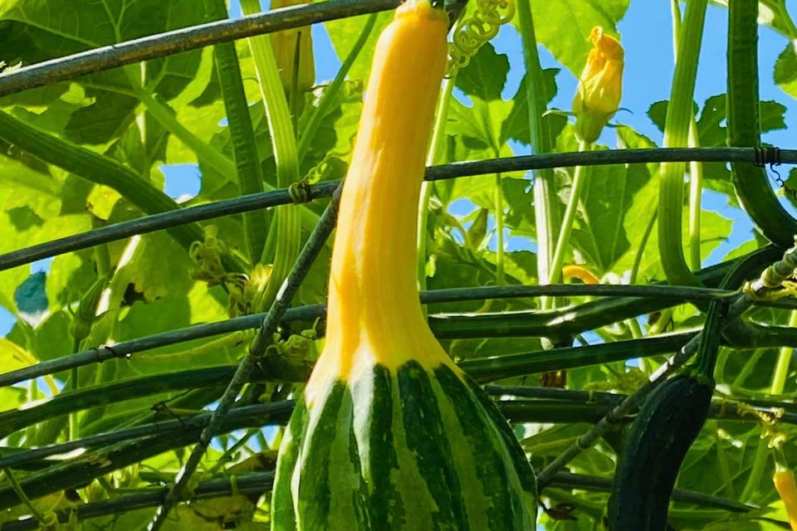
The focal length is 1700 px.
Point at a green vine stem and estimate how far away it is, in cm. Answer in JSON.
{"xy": [427, 185], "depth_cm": 147.0}
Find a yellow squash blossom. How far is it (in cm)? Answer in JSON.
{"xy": [598, 85], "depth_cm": 148.0}
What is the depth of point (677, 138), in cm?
131.4
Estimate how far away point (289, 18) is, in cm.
99.4
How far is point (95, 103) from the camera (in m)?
1.56
